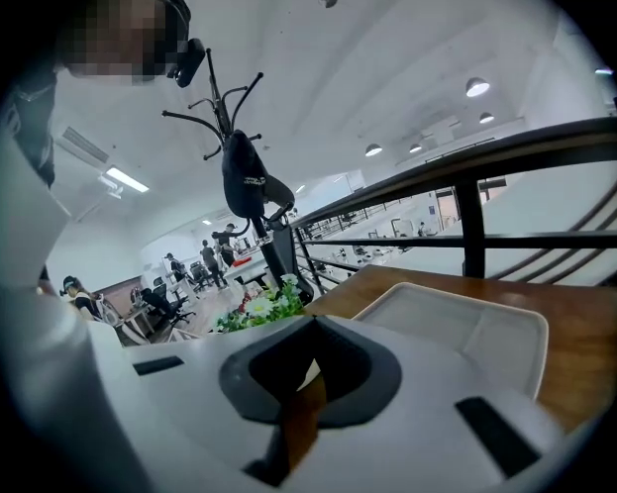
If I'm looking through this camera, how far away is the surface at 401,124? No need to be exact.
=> 357 centimetres.
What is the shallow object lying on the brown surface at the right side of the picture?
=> a light grey tray
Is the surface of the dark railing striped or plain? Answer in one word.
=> plain
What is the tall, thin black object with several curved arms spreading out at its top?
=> a coat rack
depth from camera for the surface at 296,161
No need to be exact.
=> 382 centimetres.
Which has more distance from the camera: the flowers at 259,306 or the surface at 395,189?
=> The surface at 395,189.
